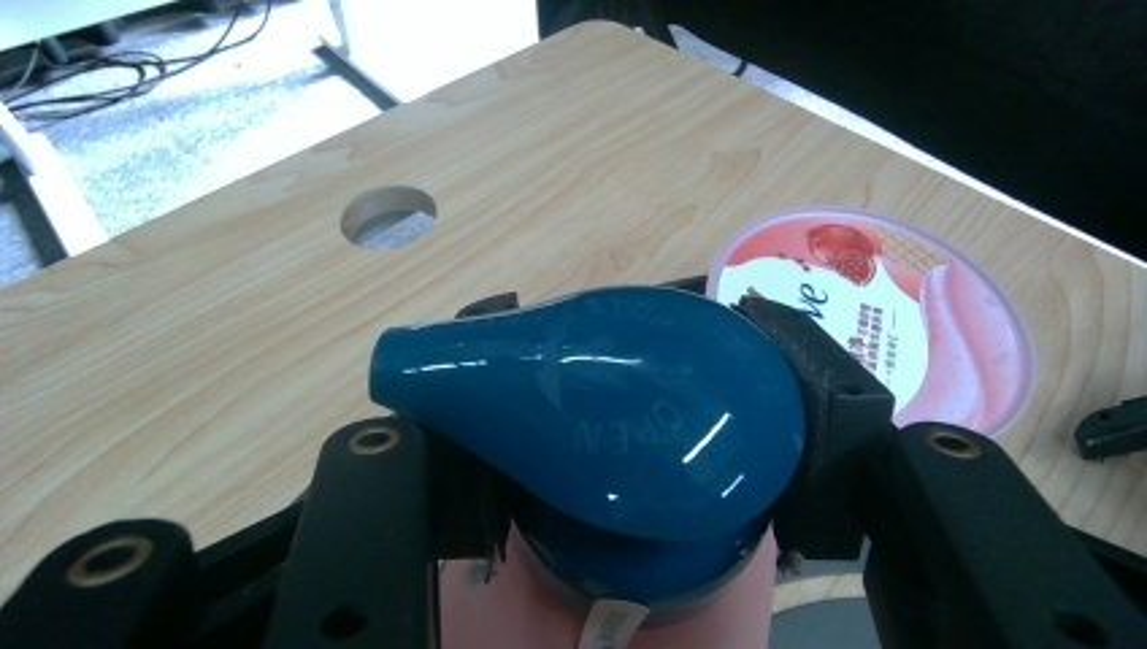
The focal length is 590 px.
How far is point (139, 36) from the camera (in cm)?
162.3
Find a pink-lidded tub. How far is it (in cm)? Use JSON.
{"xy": [896, 296], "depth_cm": 18.2}
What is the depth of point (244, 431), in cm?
23.1
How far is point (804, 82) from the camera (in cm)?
119.6
